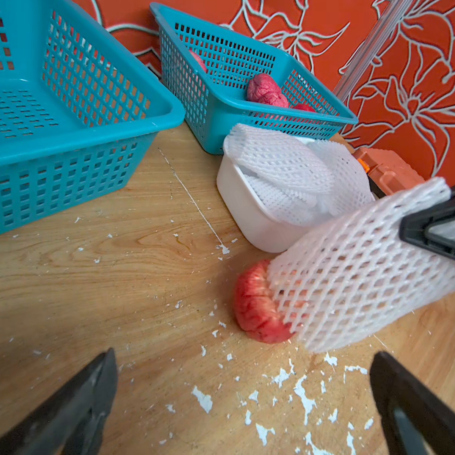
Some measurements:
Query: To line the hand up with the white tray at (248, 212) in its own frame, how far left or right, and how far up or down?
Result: Right 0.3 cm, then down 3.8 cm.
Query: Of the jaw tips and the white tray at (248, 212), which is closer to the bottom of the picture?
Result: The jaw tips.
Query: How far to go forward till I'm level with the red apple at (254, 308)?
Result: 9.6 cm.
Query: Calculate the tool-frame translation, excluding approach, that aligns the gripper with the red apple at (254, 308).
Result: Right 0.8 cm, then down 6.9 cm.
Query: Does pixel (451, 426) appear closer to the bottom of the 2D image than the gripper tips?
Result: Yes.
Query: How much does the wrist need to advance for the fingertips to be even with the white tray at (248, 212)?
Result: 20.5 cm.
